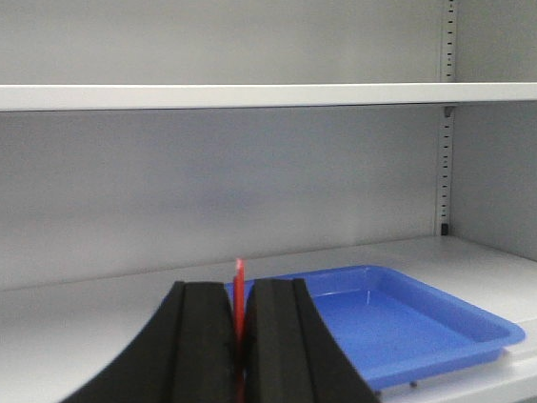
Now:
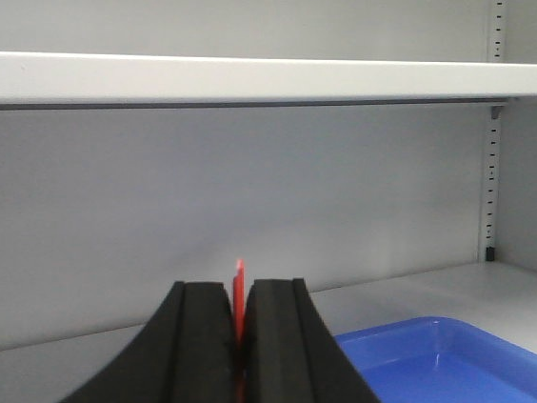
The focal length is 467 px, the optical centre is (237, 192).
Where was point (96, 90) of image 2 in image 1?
[119, 107]
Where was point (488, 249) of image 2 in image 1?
[443, 225]
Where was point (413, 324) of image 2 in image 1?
[351, 269]
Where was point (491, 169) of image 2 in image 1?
[445, 158]
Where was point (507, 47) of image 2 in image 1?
[457, 57]
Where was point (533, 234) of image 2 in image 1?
[477, 212]
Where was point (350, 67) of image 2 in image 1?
[261, 91]
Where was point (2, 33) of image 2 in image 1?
[57, 57]
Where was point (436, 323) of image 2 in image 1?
[368, 269]
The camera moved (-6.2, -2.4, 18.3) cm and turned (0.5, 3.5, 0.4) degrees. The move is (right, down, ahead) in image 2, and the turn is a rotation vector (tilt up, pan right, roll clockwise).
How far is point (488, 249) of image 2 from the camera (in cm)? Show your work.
Match in image 1: (443, 225)
Lens distortion: small
Without the rotation = (443, 225) rotated by (-0.5, -3.5, -0.4) degrees = (410, 227)
Disparity in x = 410 - 488 = -78 px
Pixels from centre = 410 - 237 = 173 px
Depth = (focal length * move right - pixels from centre * move ahead) / disparity = (467 * (-6.2) - 173 * 18.3) / (-78) = (-2895.4 - 3165.9) / (-78) = -6061.3 / (-78) = 77.7 cm
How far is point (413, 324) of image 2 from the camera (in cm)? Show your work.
Match in image 1: (351, 269)
Lens distortion: small
Without the rotation = (351, 269) rotated by (-0.5, -3.5, -0.4) degrees = (322, 271)
Disparity in x = 322 - 413 = -91 px
Pixels from centre = 322 - 237 = 85 px
Depth = (focal length * move right - pixels from centre * move ahead) / disparity = (467 * (-6.2) - 85 * 18.3) / (-91) = (-2895.4 - 1555.5) / (-91) = -4450.9 / (-91) = 48.9 cm
